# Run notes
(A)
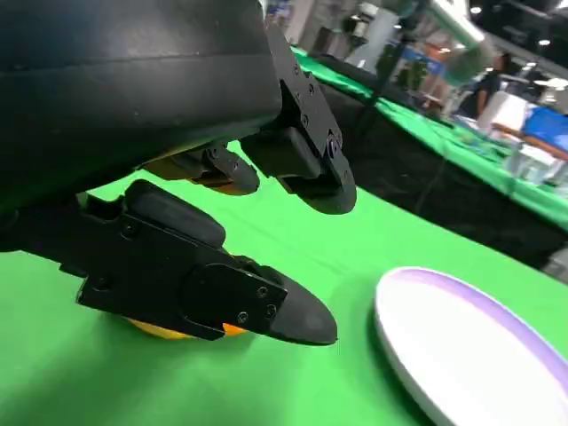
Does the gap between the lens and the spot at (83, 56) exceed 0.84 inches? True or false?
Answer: true
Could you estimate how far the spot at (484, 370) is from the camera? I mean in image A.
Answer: approx. 11.5 inches
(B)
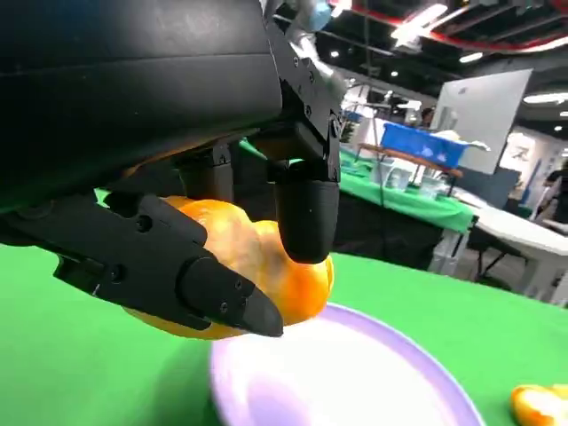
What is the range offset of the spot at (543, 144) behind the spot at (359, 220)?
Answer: approx. 141.9 inches
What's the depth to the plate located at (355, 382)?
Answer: approx. 11.0 inches
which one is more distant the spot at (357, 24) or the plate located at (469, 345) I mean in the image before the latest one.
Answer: the spot at (357, 24)
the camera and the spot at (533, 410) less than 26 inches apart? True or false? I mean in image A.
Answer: true
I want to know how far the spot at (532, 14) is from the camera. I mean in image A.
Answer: approx. 189.1 inches
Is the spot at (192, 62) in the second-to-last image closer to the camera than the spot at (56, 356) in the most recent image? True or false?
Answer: true
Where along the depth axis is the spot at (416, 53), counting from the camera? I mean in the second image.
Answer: approx. 214.9 inches
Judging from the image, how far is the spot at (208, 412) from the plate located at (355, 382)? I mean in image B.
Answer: approx. 4.8 inches
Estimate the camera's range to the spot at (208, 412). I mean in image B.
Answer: approx. 8.6 inches
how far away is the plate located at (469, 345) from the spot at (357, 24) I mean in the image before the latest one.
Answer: approx. 59.7 inches
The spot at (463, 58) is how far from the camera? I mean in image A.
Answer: approx. 54.3 inches
